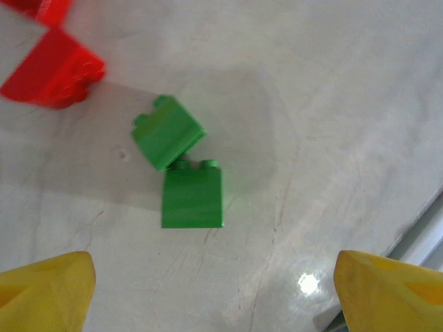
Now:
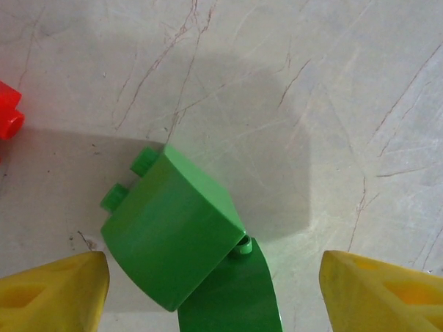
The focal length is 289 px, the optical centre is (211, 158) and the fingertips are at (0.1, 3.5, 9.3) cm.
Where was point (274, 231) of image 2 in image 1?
[235, 166]
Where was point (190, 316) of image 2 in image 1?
[168, 185]
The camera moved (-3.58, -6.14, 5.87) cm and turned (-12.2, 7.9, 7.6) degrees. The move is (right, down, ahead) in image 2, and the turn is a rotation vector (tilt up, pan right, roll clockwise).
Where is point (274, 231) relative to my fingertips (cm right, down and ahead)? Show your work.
In image 1: (235, 166)
Lens distortion: small
Corrected for the turn = (235, 166) rotated by (12.2, -7.9, -7.6) degrees = (192, 103)
Parallax in y = 103 - 231 = -128 px
Pixels from centre = 103 - 158 = -55 px
Depth = (focal length · move down - pixels from centre · move ahead) / parallax = (289 · (-6.14) - (-55) · 5.87) / (-128) = (-1774.46 - (-322.85)) / (-128) = -1451.61 / (-128) = 11.3 cm
Right of the camera = (x - centre x) · depth / focal length = (274 - 211) · 11.3 / 289 = 2.5 cm
Down from the camera = (y - centre y) · depth / focal length = (231 - 158) · 11.3 / 289 = 2.9 cm
From the fingertips = (right, down, depth) - fingertips = (2.5, 2.9, 11.3) - (0.1, 3.5, 9.3) = (2.4, -0.6, 2.0) cm
Would closing now pinch that exact spot? no
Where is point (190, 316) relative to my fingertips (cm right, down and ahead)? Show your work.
In image 1: (168, 185)
Lens distortion: small
Corrected for the turn = (168, 185) rotated by (12.2, -7.9, -7.6) degrees = (126, 132)
Parallax in y = 132 - 316 = -184 px
Pixels from centre = 132 - 158 = -26 px
Depth = (focal length · move down - pixels from centre · move ahead) / parallax = (289 · (-6.14) - (-26) · 5.87) / (-184) = (-1774.46 - (-152.62)) / (-184) = -1621.84 / (-184) = 8.8 cm
Right of the camera = (x - centre x) · depth / focal length = (190 - 211) · 8.8 / 289 = -0.6 cm
Down from the camera = (y - centre y) · depth / focal length = (316 - 158) · 8.8 / 289 = 4.8 cm
From the fingertips = (right, down, depth) - fingertips = (-0.6, 4.8, 8.8) - (0.1, 3.5, 9.3) = (-0.7, 1.3, -0.5) cm
Would closing now pinch that exact spot? yes
